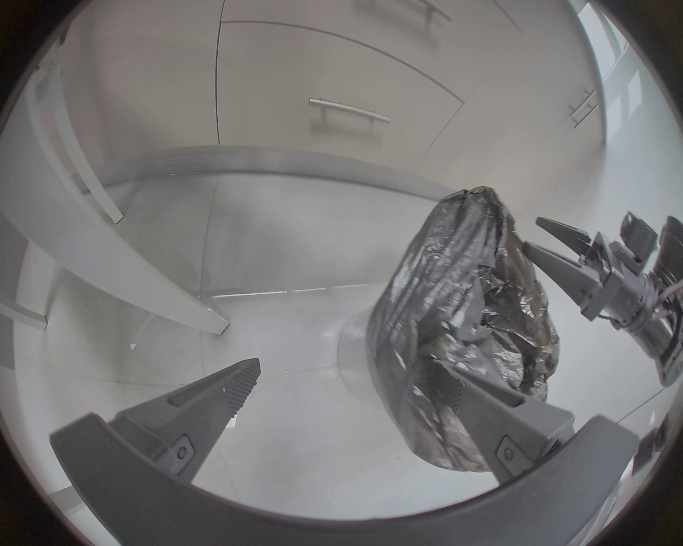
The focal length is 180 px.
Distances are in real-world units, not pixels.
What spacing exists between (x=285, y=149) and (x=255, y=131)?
0.072 m

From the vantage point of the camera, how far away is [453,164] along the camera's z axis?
426mm

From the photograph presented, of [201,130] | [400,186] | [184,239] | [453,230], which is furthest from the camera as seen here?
[400,186]

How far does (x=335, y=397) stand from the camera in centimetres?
28.1

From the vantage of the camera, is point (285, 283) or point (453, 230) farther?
point (285, 283)

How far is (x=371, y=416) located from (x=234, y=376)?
12.58 inches

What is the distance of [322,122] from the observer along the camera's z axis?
28.8cm

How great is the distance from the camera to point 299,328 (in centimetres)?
31.1

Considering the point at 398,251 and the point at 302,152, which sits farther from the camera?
the point at 398,251

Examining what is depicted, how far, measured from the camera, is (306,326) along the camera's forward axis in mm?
316

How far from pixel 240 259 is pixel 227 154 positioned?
0.265 meters

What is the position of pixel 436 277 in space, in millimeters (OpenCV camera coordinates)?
(58, 2, 105)

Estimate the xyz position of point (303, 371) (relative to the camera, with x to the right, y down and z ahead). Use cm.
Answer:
(-6.3, 16.4, 28.2)

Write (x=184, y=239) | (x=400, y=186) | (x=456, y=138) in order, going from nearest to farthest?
(x=184, y=239)
(x=456, y=138)
(x=400, y=186)

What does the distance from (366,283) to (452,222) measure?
0.281 metres

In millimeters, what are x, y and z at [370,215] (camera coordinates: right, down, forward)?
(79, -161, 490)

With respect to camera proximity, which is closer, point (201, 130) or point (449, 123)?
point (201, 130)

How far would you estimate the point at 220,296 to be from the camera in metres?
0.284

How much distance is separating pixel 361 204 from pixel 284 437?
1.805 feet

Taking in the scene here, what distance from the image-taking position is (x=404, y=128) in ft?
1.049

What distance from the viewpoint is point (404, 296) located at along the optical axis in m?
0.104

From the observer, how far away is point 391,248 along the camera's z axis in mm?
466

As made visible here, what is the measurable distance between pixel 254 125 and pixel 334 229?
10.86 inches
